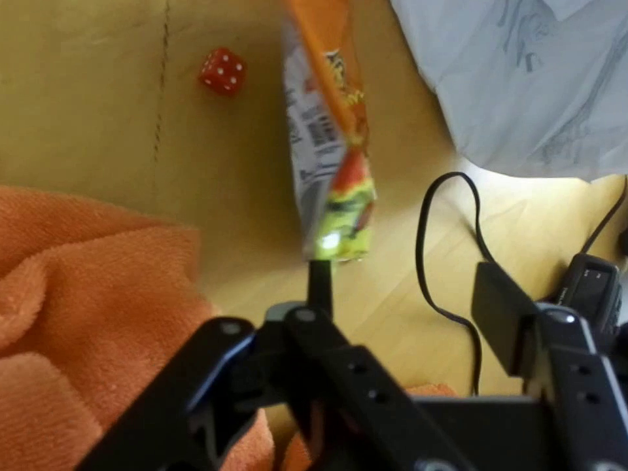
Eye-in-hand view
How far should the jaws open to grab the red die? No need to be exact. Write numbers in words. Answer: nineteen millimetres
